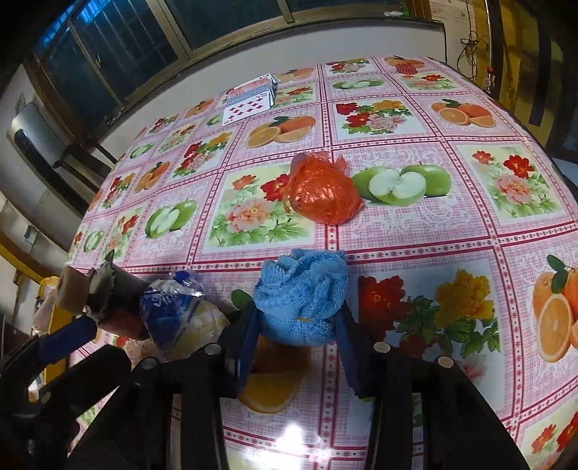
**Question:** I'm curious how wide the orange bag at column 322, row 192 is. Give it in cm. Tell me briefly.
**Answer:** The orange bag at column 322, row 192 is roughly 5.4 centimetres across.

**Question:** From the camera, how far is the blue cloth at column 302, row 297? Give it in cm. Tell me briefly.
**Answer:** Looking through the camera, the blue cloth at column 302, row 297 is about 10.1 centimetres away.

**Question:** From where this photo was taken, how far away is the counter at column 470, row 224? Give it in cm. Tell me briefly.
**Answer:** Along the camera's viewing axis, the counter at column 470, row 224 is 12.2 centimetres out.

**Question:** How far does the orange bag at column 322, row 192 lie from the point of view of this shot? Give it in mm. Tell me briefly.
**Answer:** The range from the camera to the orange bag at column 322, row 192 is 139 millimetres.

